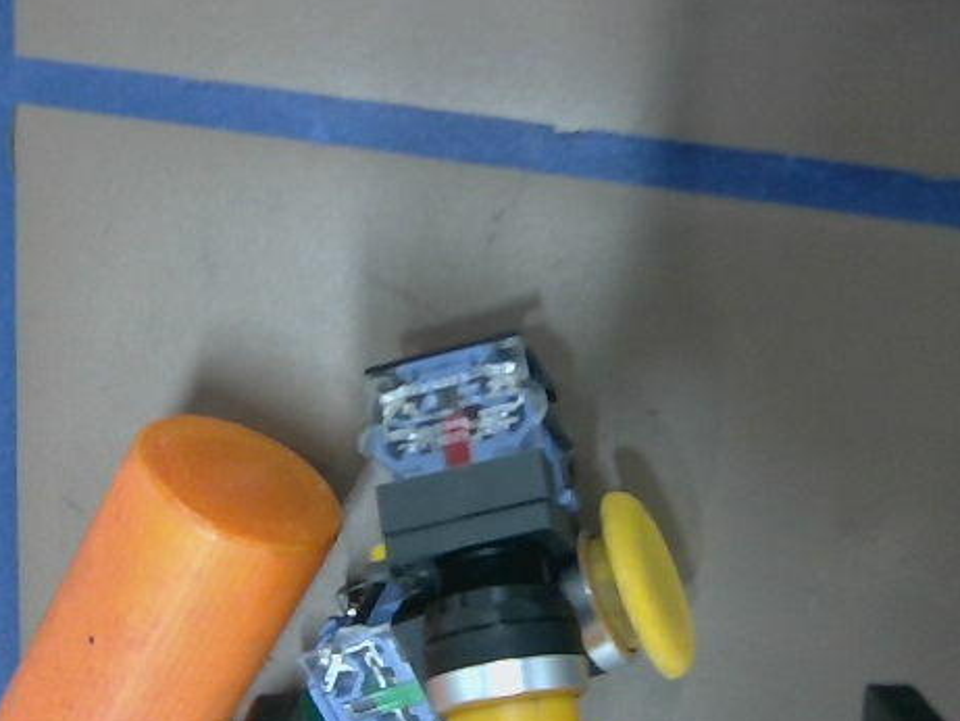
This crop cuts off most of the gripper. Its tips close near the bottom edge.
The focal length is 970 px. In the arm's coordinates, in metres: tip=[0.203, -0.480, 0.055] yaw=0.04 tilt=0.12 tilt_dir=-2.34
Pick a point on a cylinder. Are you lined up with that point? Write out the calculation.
Cylinder: pixel (211, 534)
Where the gripper would land: (576, 708)
Gap right in the image ~ -0.069 m
Gap up in the image ~ 0.023 m
Image right, in the arm's axes = (cos(yaw), sin(yaw)) = (cos(0.04), sin(0.04)) = (0.999, 0.040)
Image up, in the arm's axes = (-sin(yaw), cos(yaw)) = (-0.040, 0.999)
Move = gap right * image right + gap up * image up = -0.069 * (0.999, 0.040) + 0.023 * (-0.040, 0.999) = (-0.070, 0.020) m
Goal = tip + move = (0.203, -0.480) + (-0.070, 0.020) = (0.133, -0.460) m
Length of the move = sqrt((-0.070)**2 + 0.020**2) = 0.073 m
Lined up (within 0.02 m)? 0.073 >= 0.02, so no
